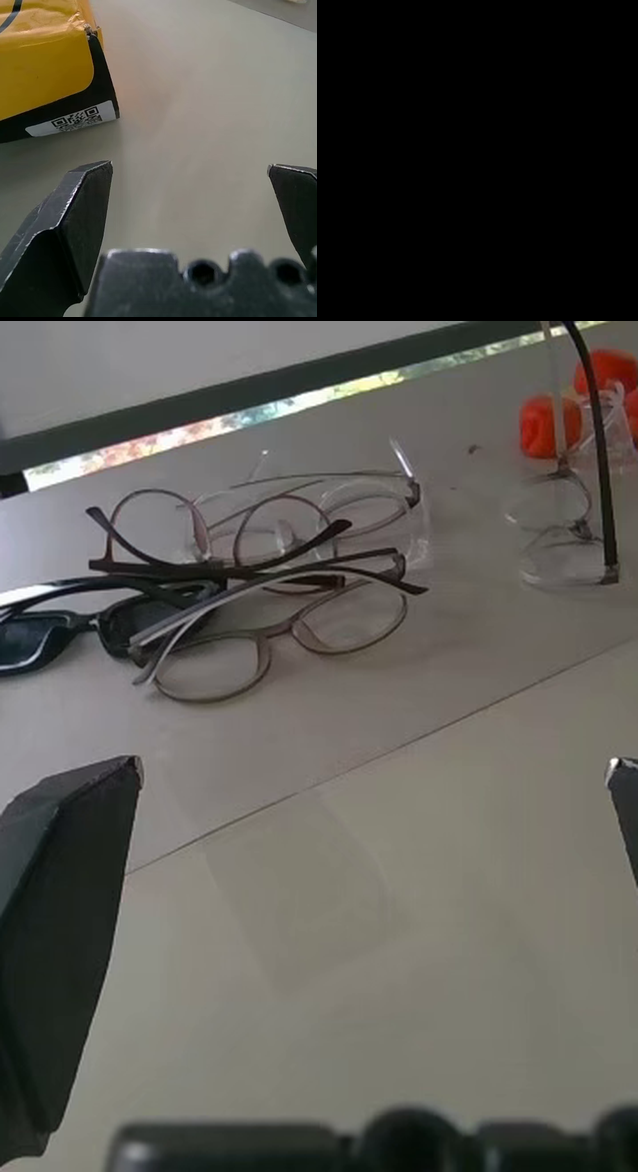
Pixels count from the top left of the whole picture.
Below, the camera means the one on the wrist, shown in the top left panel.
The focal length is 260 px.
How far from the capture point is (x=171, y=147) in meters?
0.168

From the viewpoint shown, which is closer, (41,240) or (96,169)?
(41,240)

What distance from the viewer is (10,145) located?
0.168 meters

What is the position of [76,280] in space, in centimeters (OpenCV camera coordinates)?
(-2.0, 3.1, 6.6)

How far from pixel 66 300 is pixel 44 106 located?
4.41 inches

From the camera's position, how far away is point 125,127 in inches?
6.89

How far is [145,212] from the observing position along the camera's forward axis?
14.7 centimetres

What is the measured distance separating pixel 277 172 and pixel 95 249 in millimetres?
69

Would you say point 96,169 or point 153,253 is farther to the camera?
point 96,169

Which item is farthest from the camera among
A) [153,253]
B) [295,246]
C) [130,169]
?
[130,169]

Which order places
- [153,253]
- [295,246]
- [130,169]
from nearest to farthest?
[153,253], [295,246], [130,169]

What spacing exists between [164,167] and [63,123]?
0.070m

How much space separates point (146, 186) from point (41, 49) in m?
0.088

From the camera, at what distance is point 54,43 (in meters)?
0.123

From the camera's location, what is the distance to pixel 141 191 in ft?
0.507

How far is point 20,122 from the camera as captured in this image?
0.507 feet

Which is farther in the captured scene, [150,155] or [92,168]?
[150,155]

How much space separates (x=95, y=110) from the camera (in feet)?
0.538

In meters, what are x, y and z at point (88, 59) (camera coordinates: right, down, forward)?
(-0.034, -0.049, 0.131)

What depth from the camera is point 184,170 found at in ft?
0.523

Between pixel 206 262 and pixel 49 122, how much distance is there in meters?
0.137

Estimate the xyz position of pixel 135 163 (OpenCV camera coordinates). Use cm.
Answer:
(-1.4, 0.4, 16.3)
